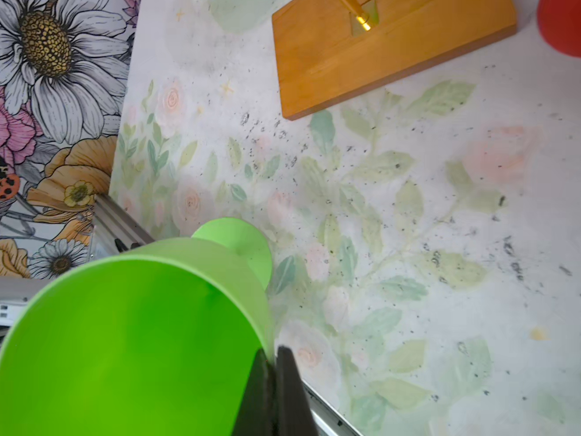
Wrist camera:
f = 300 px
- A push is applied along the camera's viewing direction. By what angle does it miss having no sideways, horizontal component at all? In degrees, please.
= 35
